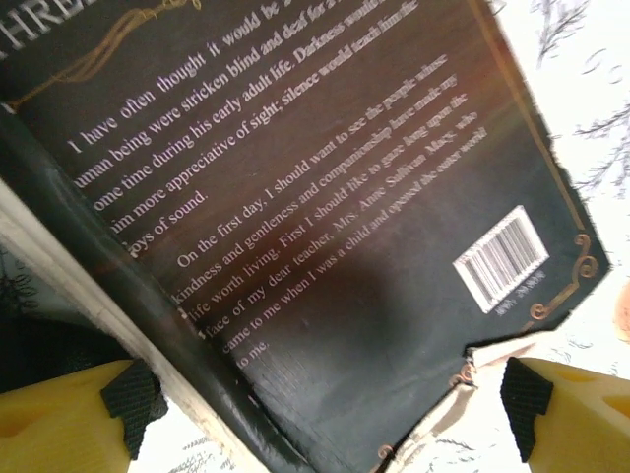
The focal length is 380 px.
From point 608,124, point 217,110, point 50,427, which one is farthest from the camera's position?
point 608,124

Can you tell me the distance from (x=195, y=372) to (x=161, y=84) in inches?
2.93

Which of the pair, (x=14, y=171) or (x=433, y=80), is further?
(x=433, y=80)

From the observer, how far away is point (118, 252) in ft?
0.303

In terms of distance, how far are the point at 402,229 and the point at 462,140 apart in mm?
33

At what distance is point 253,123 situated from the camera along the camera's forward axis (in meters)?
0.098

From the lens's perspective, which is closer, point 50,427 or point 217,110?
point 50,427

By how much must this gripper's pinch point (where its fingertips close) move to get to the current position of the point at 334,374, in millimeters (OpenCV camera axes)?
(3, 9, 26)

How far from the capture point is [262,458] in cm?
11.6

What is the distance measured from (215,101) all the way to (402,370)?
101mm

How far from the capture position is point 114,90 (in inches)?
3.43

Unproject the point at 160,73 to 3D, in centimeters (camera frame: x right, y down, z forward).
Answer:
(-3.7, -3.9, 9.0)

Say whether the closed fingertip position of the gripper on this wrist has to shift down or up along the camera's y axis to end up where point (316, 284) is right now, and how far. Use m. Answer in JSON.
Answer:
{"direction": "up", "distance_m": 0.021}

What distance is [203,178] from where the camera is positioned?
0.096 meters

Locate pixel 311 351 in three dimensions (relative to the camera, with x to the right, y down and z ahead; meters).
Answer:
(-0.002, 0.034, 0.115)

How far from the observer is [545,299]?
0.139 meters

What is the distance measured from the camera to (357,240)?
0.113 meters

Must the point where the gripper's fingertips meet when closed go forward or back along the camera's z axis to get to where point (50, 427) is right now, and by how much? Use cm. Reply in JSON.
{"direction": "back", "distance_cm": 3.0}

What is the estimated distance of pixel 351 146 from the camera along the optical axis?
0.351 ft

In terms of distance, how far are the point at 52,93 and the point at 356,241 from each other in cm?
8.3

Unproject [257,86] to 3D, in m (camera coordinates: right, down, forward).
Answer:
(-0.015, -0.038, 0.097)

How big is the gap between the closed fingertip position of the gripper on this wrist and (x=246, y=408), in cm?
3.2

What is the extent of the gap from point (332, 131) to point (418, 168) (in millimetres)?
29

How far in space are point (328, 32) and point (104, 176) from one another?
0.067 meters

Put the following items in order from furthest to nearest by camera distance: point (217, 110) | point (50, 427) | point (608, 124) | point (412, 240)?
point (608, 124), point (412, 240), point (217, 110), point (50, 427)

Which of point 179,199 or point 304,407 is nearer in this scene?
point 179,199

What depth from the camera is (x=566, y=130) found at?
0.136 meters
